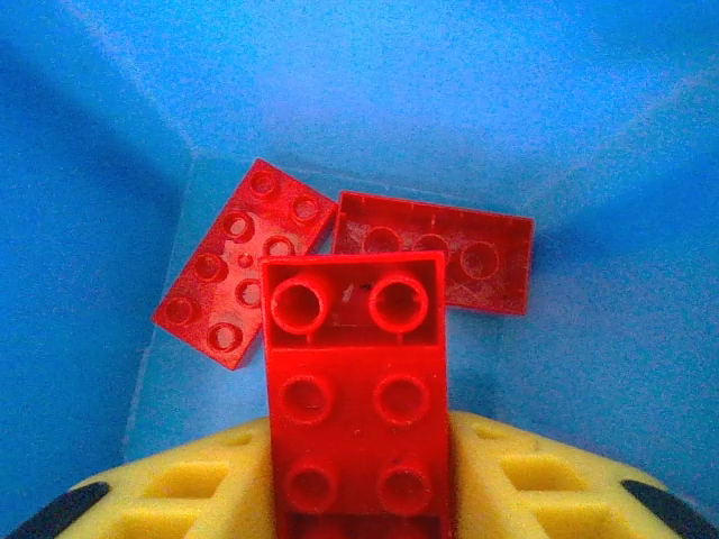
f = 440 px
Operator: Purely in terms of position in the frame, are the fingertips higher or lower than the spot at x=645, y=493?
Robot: In the frame, the fingertips appear higher than the spot at x=645, y=493.
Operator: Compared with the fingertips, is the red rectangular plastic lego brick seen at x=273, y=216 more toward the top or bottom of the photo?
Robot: The red rectangular plastic lego brick seen at x=273, y=216 is closer to the top edge than the fingertips.
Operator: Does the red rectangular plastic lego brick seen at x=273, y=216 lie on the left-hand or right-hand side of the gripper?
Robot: I'd say left.
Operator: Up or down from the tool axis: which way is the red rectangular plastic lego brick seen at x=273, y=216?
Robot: The gripper should go up.
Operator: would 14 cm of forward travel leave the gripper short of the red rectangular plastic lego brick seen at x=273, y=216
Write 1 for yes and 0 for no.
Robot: 0
